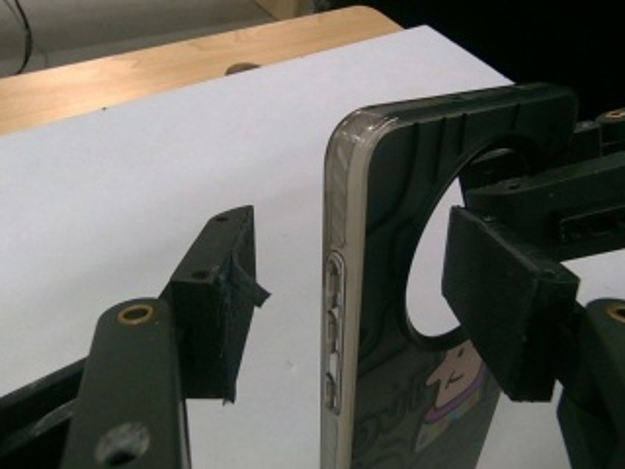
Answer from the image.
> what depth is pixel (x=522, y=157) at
11.3 cm
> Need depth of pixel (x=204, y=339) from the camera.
7.1 cm
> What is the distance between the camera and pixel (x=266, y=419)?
21.4 cm
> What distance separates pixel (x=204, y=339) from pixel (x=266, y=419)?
16.2 cm
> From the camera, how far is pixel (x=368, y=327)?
9.3 cm
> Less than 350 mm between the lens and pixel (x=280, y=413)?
yep
